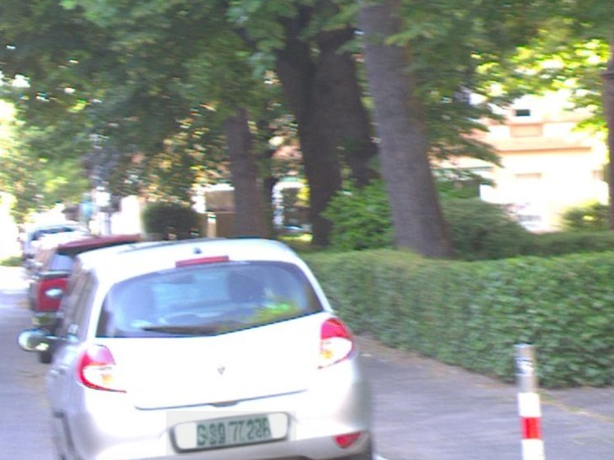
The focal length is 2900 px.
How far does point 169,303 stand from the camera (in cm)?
1601

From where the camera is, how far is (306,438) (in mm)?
15593

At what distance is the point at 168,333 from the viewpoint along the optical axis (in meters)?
15.9

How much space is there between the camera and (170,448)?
15599 millimetres

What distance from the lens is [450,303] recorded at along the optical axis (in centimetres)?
2936

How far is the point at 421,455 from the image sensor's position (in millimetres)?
18339

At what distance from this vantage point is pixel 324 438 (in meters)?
15.7

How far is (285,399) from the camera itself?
51.4 feet

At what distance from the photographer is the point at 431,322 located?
100 feet
